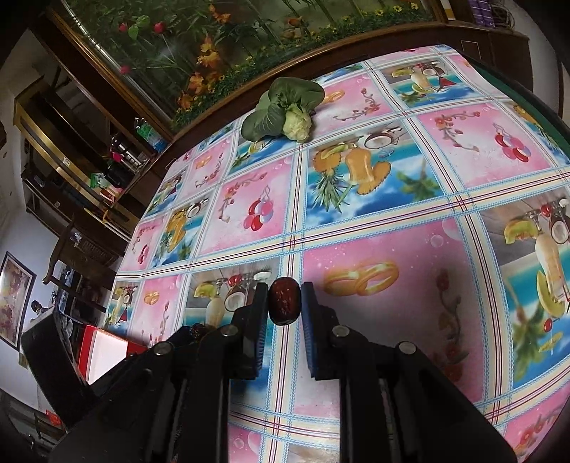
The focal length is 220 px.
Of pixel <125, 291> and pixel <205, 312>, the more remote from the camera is pixel <125, 291>.
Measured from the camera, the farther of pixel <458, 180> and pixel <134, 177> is pixel <134, 177>.
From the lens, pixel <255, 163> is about 31.1 centimeters away.
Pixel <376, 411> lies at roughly 3.8 centimeters from the camera.
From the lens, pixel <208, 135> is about 118.5 centimeters away.
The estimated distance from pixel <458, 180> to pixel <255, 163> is 26.3 centimeters.
